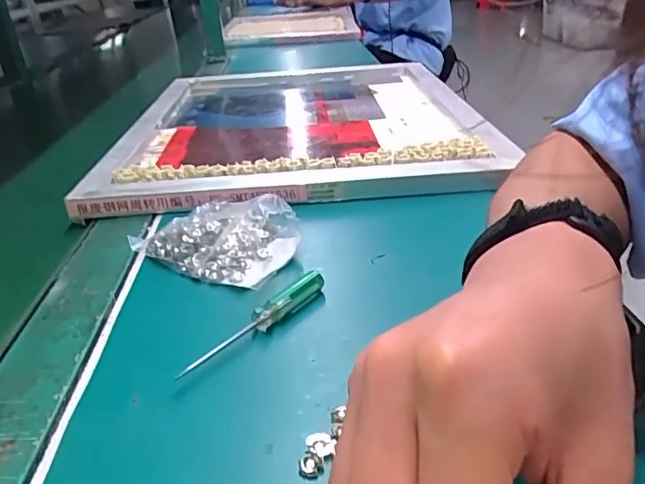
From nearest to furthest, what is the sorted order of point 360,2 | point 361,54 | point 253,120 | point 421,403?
point 421,403
point 253,120
point 361,54
point 360,2

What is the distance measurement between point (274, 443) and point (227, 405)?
0.034 metres

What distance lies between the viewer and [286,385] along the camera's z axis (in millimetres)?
287

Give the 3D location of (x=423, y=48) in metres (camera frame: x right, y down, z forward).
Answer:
(0.311, -0.597, 1.682)

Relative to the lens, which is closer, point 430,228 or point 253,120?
point 430,228

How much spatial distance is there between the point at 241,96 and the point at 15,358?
581mm

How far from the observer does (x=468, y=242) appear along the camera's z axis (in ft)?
1.584

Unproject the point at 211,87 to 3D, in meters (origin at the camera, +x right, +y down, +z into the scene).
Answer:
(-0.175, -0.243, 0.856)

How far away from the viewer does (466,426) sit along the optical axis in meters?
0.129

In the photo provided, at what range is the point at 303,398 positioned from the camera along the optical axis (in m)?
0.278

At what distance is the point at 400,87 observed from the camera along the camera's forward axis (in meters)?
0.830

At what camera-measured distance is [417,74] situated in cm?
84.0

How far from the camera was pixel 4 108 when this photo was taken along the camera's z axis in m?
1.019

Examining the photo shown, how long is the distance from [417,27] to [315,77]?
0.921m

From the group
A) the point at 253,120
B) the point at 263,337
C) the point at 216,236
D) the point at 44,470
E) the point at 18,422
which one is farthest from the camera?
the point at 253,120

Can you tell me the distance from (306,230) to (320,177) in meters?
0.059

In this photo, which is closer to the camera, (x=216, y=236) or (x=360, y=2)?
(x=216, y=236)

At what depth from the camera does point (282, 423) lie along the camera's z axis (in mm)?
264

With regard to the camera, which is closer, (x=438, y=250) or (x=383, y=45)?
(x=438, y=250)

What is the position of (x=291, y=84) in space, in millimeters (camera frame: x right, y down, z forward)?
(-49, -251, 871)

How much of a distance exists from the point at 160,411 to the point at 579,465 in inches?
7.63

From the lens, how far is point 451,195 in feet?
1.596

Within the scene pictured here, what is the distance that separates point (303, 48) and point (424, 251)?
0.875 meters
